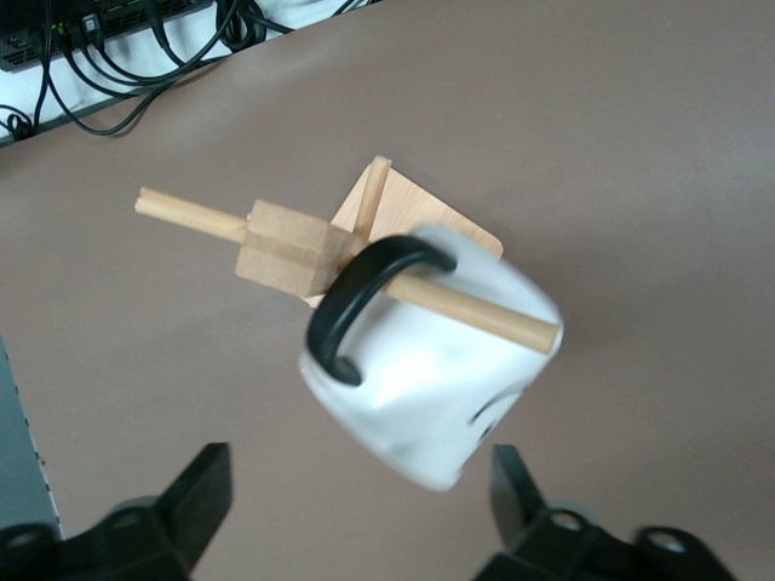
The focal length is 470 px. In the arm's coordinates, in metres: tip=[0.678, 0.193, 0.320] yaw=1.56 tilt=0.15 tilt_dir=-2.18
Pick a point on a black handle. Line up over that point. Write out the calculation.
Black handle: pixel (383, 259)
Where the gripper would land: (376, 444)
Error right in the image ≈ 0.009 m
Error up in the image ≈ 0.074 m
Image right, in the arm's axes = (cos(yaw), sin(yaw)) = (cos(1.56), sin(1.56)) = (0.011, 1.000)
Image up, in the arm's axes = (-sin(yaw), cos(yaw)) = (-1.000, 0.011)
Move = error right × image right + error up × image up = 0.009 × (0.011, 1.000) + 0.074 × (-1.000, 0.011) = (-0.074, 0.010) m
New position = tip + move = (0.678, 0.193) + (-0.074, 0.010) = (0.604, 0.203) m
Length of the move = √((-0.074)² + 0.010²) = 0.075 m
Lined up before the move (within 0.02 m)? 0.075 ≥ 0.02, so no
